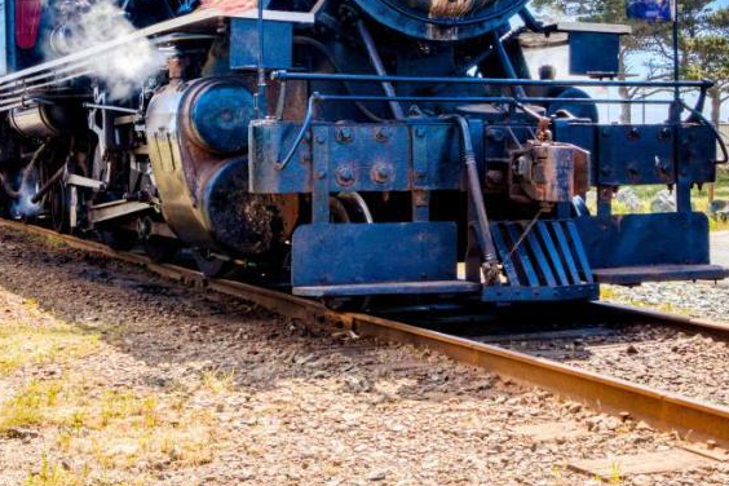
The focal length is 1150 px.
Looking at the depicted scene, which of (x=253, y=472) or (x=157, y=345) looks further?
(x=157, y=345)

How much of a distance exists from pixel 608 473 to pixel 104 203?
658cm

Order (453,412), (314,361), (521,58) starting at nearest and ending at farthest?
(453,412) < (314,361) < (521,58)

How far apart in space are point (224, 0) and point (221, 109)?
41.7 inches

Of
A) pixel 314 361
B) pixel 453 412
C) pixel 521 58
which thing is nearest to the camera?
pixel 453 412

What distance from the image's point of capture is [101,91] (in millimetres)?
9200

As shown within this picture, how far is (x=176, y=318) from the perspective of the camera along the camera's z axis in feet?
24.6

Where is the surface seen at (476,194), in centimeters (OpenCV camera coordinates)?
(63, -28, 649)

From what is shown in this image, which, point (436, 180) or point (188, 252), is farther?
point (188, 252)

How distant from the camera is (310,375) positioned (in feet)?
18.8

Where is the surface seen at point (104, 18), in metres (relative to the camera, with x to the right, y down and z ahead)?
(-2.37, -2.05, 10.38)

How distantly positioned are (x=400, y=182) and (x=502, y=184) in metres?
0.69

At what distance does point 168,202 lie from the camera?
286 inches

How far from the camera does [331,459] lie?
4283 mm

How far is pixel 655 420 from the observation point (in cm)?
460

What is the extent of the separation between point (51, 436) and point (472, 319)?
3.22 m

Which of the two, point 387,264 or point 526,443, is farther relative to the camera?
point 387,264

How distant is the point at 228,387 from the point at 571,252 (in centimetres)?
240

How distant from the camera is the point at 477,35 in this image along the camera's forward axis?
7.74 m

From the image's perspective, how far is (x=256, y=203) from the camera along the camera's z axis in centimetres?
702

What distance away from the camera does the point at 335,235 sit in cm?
622

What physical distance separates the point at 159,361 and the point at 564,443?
249 centimetres

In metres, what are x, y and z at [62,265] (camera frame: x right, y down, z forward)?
(-2.71, 0.19, 10.41)
